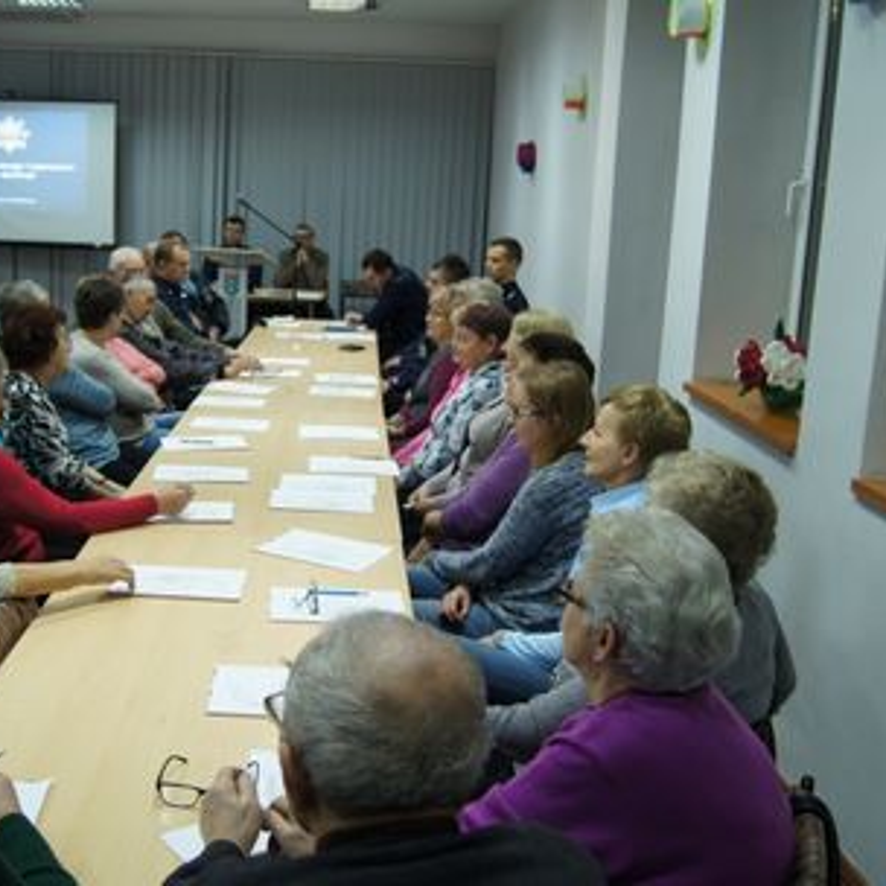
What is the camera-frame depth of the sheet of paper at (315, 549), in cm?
297.1
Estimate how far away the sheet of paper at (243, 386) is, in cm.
548.0
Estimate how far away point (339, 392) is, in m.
5.488
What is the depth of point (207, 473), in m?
3.746
